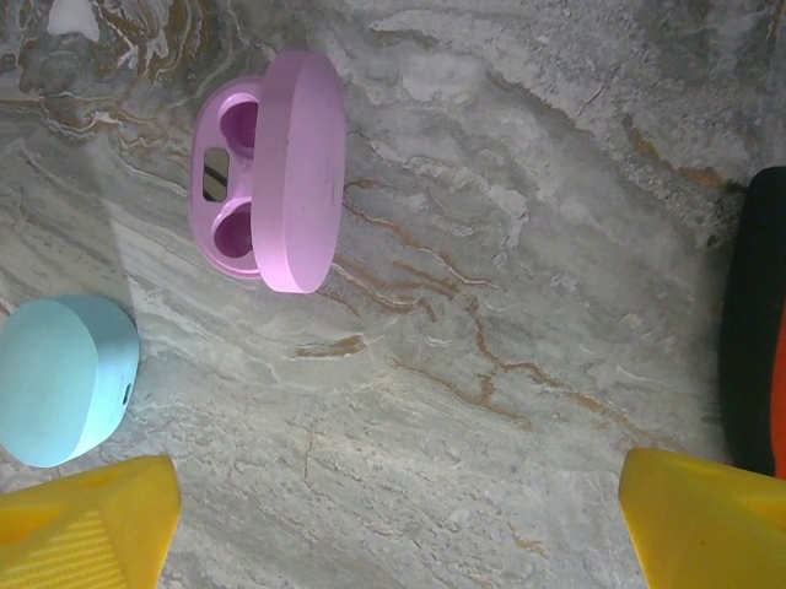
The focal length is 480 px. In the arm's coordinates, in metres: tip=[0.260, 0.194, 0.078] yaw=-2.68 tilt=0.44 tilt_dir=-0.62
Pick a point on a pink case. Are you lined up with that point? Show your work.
Pink case: pixel (279, 125)
Going straight down, the gripper lands at: (441, 393)
Offset right in the picture ≈ -0.026 m
Offset up in the picture ≈ 0.071 m
Picture right, in the arm's axes = (cos(yaw), sin(yaw)) = (cos(-2.68), sin(-2.68)) = (-0.895, -0.445)
Picture up, in the arm's axes = (-sin(yaw), cos(yaw)) = (0.445, -0.895)
Move = offset right × picture right + offset up × picture up = -0.026 × (-0.895, -0.445) + 0.071 × (0.445, -0.895) = (0.055, -0.052) m
Target = tip + move = (0.260, 0.194) + (0.055, -0.052) = (0.315, 0.142) m
Length of the move = √(0.055² + (-0.052)²) = 0.076 m
Lined up (within 0.02 m)? 0.076 ≥ 0.02, so no
